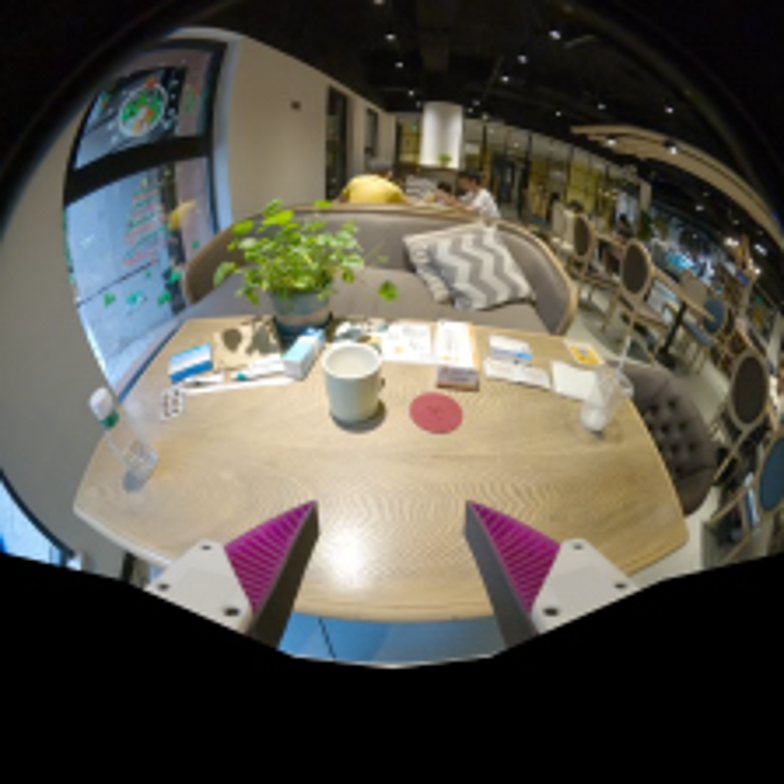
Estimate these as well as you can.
Going straight from the pale wooden table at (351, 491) to the white cup at (355, 383) covers 5.8 inches.
A gripper closing on the white cup needs an opening of about 3.4 inches.
The range from the camera to the white cup is 16.4 inches.
